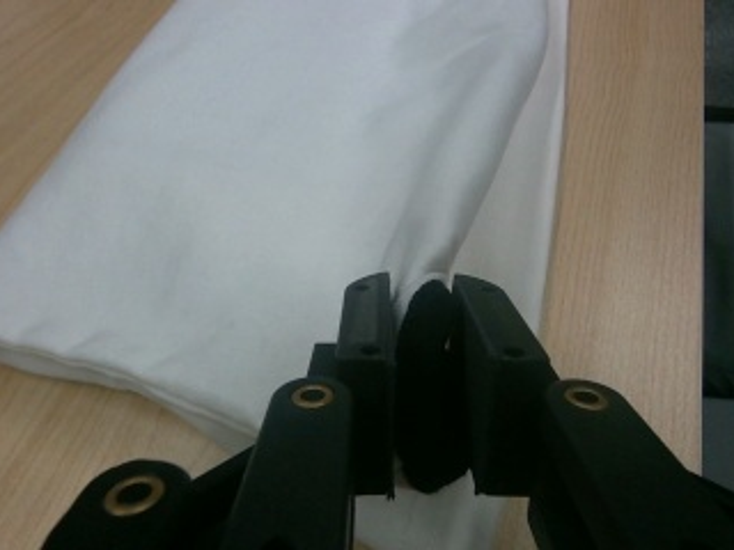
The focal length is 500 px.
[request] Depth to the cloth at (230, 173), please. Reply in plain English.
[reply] The cloth at (230, 173) lies at roughly 0.177 metres from the camera.
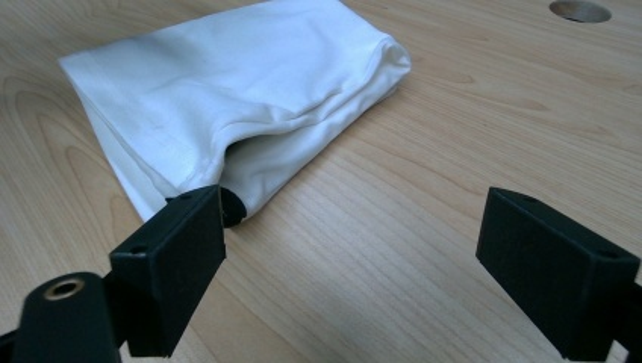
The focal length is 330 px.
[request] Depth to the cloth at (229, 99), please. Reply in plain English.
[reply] The cloth at (229, 99) lies at roughly 0.172 metres from the camera.
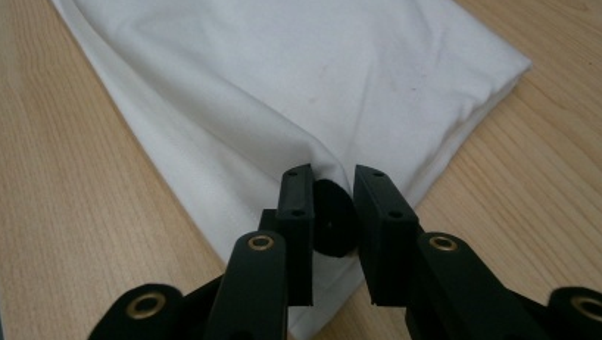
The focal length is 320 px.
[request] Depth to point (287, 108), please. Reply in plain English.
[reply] Point (287, 108) lies at roughly 0.150 metres from the camera.
